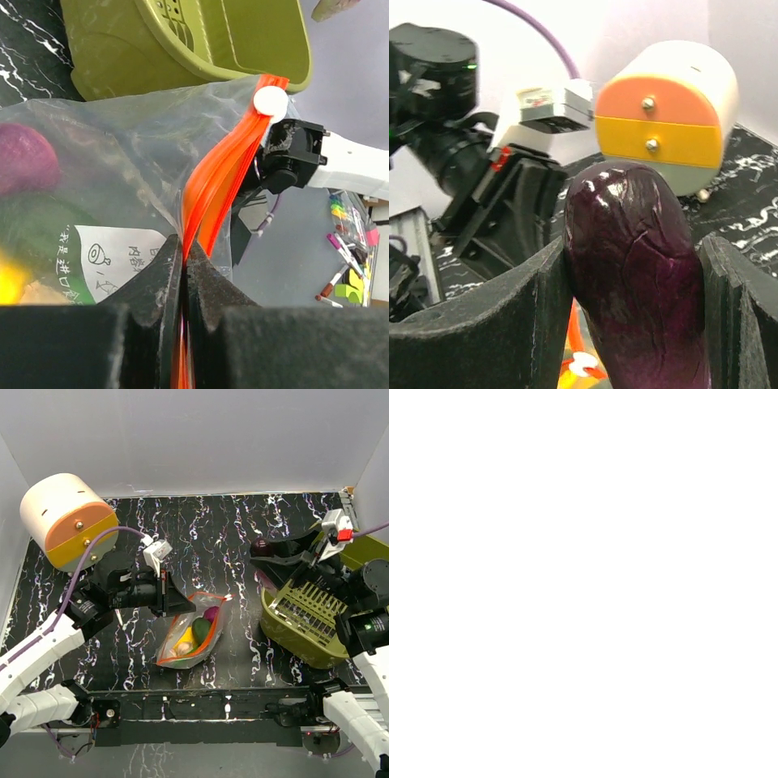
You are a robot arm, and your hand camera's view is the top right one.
(1) Looking at this photo, what's the depth of pixel (x=756, y=277)? Answer in a sentence.
Solution: The camera sees pixel (x=756, y=277) at a depth of 0.092 meters.
(2) Can you tell how far the eggplant at (x=628, y=215) is from the camera? Answer in a sentence.
Solution: Along the camera's viewing axis, the eggplant at (x=628, y=215) is 0.121 meters out.
(3) Say which is nearer to the lens: pixel (x=404, y=292) or pixel (x=759, y=43). Answer in a sentence.
Solution: The nearer to the camera, of pixel (x=404, y=292) and pixel (x=759, y=43), is pixel (x=404, y=292).
(4) between pixel (x=502, y=123) and pixel (x=392, y=267) which is further from camera
Answer in a sentence.
Solution: Looking at pixel (x=502, y=123) and pixel (x=392, y=267), the one further back is pixel (x=392, y=267).
(5) What is the distance between the camera and pixel (x=530, y=222)? Answer in a sentence.
Solution: The distance from the camera to pixel (x=530, y=222) comes out to 0.324 meters.
(6) How far off is pixel (x=514, y=230) from whoever took this picture? Answer in a sentence.
Solution: The camera is separated from pixel (x=514, y=230) by 0.326 meters.
